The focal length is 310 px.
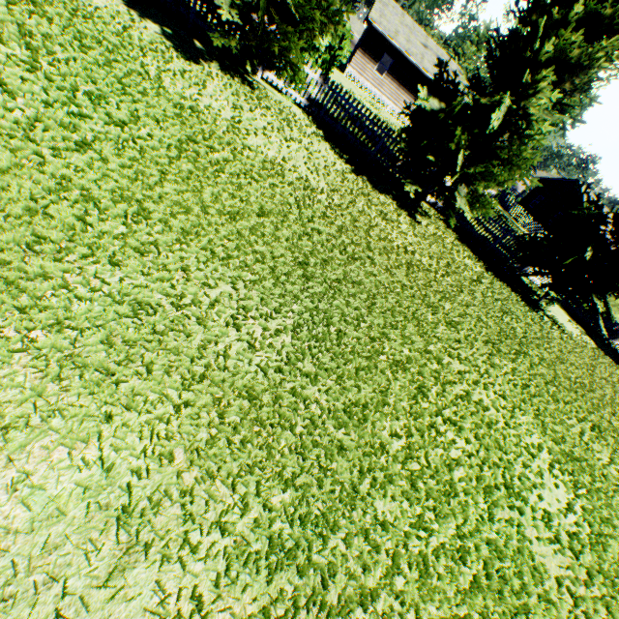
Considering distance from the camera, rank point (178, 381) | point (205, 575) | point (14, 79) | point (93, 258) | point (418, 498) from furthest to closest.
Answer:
point (14, 79) → point (418, 498) → point (93, 258) → point (178, 381) → point (205, 575)

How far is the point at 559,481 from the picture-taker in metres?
5.36

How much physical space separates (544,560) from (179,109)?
29.9 feet

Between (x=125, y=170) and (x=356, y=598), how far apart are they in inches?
200

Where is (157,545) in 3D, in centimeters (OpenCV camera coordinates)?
(-99, 154, 201)

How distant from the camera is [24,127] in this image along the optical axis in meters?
3.46

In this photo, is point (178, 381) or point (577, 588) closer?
point (178, 381)

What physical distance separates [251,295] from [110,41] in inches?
251

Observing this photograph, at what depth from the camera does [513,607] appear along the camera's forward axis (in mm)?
3188

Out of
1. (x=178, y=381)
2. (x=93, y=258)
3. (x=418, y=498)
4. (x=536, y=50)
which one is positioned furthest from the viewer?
(x=536, y=50)

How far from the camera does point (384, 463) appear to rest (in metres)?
3.46

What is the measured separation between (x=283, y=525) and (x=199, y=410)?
115 cm

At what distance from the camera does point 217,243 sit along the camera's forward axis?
13.4ft

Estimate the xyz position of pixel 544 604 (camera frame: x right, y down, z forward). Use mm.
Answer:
(2593, 3267, 3422)

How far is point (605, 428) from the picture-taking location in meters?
8.17

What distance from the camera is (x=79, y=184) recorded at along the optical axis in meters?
3.42

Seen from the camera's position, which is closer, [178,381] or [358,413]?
[178,381]

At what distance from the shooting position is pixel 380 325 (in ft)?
16.9

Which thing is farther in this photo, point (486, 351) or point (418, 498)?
point (486, 351)

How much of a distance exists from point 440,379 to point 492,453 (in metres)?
1.25

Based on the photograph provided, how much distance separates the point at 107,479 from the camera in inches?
81.7

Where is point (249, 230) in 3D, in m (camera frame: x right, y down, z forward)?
(-0.92, -1.20, 4.70)

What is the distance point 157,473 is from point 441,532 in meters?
2.97
